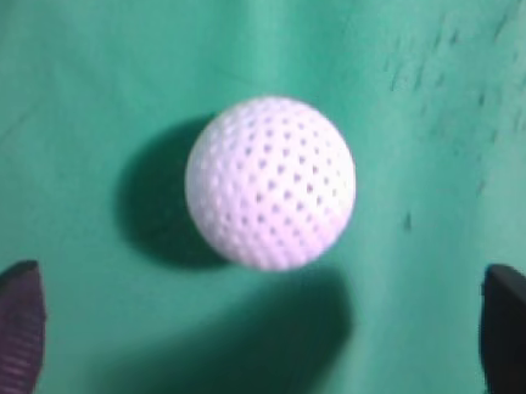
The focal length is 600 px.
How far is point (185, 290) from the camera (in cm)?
16.7
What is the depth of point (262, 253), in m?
0.13
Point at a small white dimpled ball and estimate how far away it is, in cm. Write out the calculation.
Pixel: (269, 176)
Endpoints: (270, 96), (270, 270)
Size in pixels = 270 - 96 = 174 px
True size ≈ 4.0 cm
Distance from the camera = focal length · true size / size in pixels = 600 · 4.0 / 174 = 13.8 cm
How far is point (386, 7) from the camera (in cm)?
16.3
